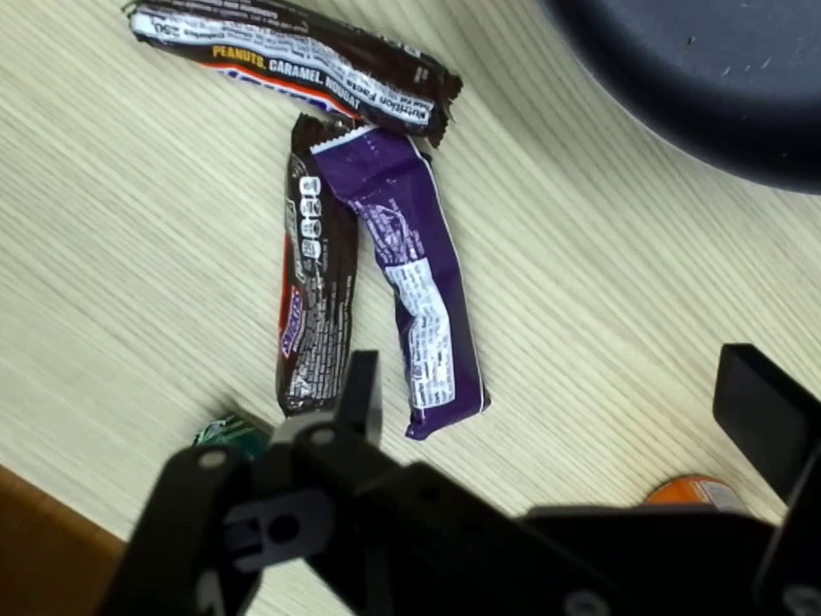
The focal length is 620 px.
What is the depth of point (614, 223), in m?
0.28
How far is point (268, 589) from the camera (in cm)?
35.3
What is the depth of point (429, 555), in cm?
8.3
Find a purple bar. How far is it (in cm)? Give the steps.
Pixel: (375, 168)
Edge pixels: (361, 129), (458, 421)
Size in the image = sqrt((458 - 361)^2 + (421 - 129)^2) = 308 px
Actual size: about 13.6 cm
Depth = focal length * actual size / size in the image = 620 * 13.6 / 308 = 27.4 cm
